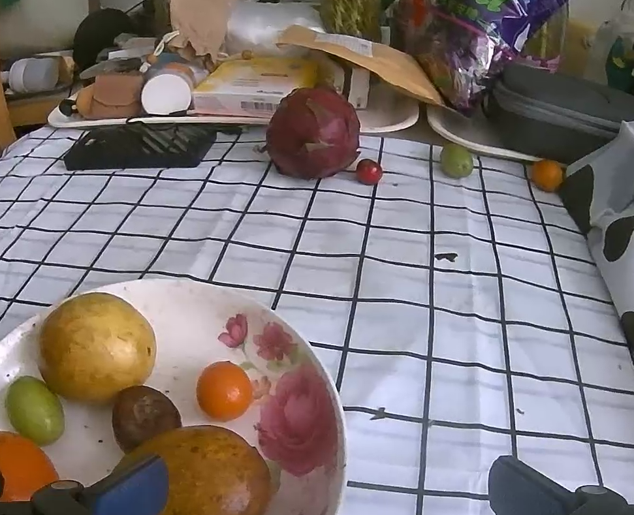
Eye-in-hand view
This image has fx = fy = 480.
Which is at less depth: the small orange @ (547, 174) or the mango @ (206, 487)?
mango
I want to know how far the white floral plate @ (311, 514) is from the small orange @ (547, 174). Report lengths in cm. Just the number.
35.6
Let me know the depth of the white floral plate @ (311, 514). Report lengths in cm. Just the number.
17.2
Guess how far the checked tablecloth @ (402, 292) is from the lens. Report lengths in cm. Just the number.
29.8
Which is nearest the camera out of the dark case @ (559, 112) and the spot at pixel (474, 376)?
spot at pixel (474, 376)
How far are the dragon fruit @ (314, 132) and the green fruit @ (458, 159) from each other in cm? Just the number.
12.9
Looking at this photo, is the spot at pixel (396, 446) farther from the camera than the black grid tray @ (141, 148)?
no
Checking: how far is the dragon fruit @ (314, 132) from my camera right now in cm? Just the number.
36.3
